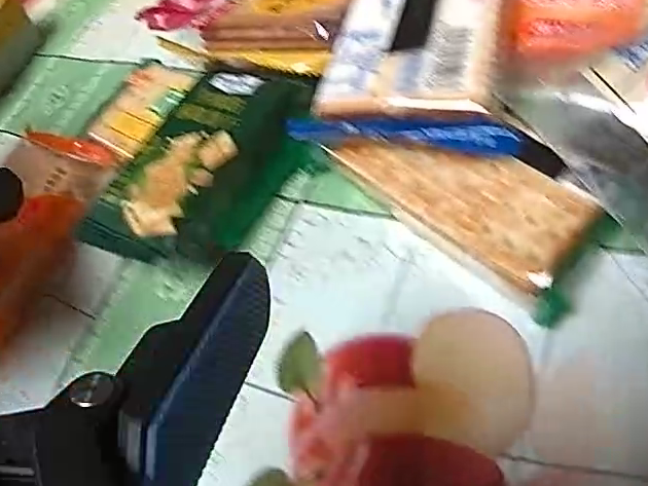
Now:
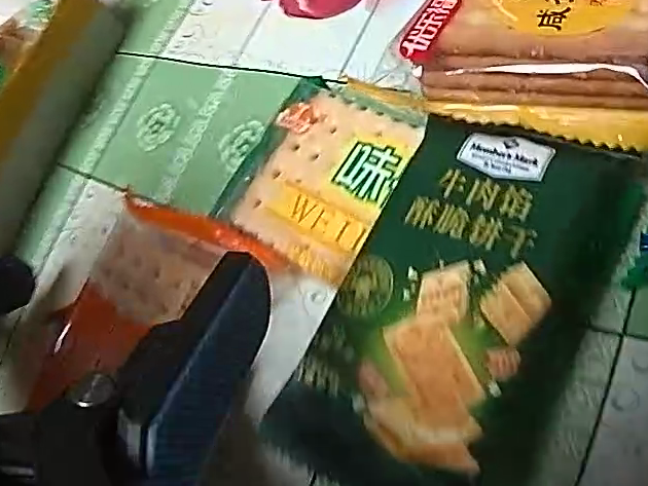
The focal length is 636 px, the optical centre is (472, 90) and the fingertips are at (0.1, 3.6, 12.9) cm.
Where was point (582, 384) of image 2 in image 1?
[269, 229]
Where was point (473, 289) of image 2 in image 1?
[197, 145]
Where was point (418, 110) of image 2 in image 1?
[205, 70]
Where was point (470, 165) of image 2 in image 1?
[216, 87]
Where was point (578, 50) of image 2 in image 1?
[289, 24]
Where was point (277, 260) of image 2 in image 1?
[107, 155]
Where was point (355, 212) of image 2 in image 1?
[154, 122]
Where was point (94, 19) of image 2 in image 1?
[22, 28]
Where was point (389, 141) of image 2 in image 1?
[183, 86]
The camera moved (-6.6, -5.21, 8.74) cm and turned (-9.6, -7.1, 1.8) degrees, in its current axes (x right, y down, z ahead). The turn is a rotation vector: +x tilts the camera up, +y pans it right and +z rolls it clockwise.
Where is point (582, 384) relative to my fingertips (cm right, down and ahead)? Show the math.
Match in image 1: (269, 229)
Lens distortion: significant, but it mostly cancels in the depth
With the camera's turn undone = (269, 229) rotated by (9.6, 7.1, -1.8) degrees = (359, 122)
Disparity in y = 122 − 384 = -262 px
Pixels from centre = 122 − 90 = 32 px
Depth = (focal length × move down − pixels from centre × move ahead) ÷ disparity = (636 × (-5.21) − 32 × 8.74) ÷ (-262) = (-3313.56 − 279.68) ÷ (-262) = -3593.24 ÷ (-262) = 13.7 cm
Right of the camera ≈ 2.6 cm
Down from the camera ≈ 7.0 cm
From the fingertips = (right, down, depth) − fingertips = (2.6, 7.0, 13.7) − (0.1, 3.6, 12.9) = (2.5, 3.4, 0.8) cm
Would closing now pinch that exact spot? no
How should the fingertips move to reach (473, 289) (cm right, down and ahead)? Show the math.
Match in image 1: (197, 145)
Lens distortion: significant, but it mostly cancels in the depth
With the camera's turn undone = (197, 145) rotated by (9.6, 7.1, -1.8) degrees = (287, 45)
Disparity in y = 45 − 289 = -244 px
Pixels from centre = 45 − 90 = -45 px
Depth = (focal length × move down − pixels from centre × move ahead) ÷ disparity = (636 × (-5.21) − (-45) × 8.74) ÷ (-244) = (-3313.56 − (-393.3)) ÷ (-244) = -2920.26 ÷ (-244) = 12.0 cm
Right of the camera = (x − centre x) × depth ÷ focal length = (473 − 472) × 12.0 ÷ 636 = 0.0 cm
Down from the camera = (y − centre y) × depth ÷ focal length = (289 − 90) × 12.0 ÷ 636 = 3.8 cm
From the fingertips = (right, down, depth) − fingertips = (0.0, 3.8, 12.0) − (0.1, 3.6, 12.9) = (-0.1, 0.2, -0.9) cm
Would closing now pinch that exact spot? yes
